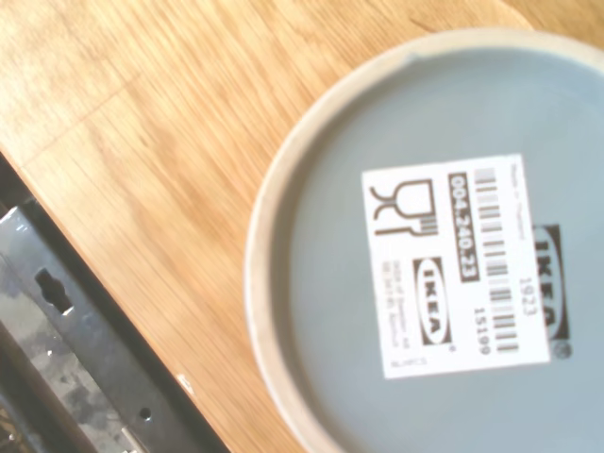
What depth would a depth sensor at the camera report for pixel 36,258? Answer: ~0.263 m
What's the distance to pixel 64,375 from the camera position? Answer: ~0.263 m
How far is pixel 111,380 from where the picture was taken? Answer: ~0.256 m
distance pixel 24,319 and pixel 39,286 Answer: ~0.018 m
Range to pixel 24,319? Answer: ~0.265 m
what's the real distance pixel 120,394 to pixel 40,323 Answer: ~0.051 m
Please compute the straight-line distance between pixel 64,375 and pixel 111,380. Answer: ~0.025 m
